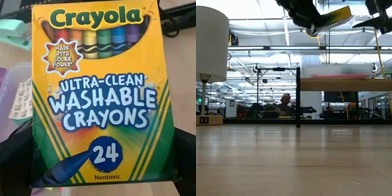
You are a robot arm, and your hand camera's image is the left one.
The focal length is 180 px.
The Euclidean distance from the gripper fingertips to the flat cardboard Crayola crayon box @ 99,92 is 1.2 inches.
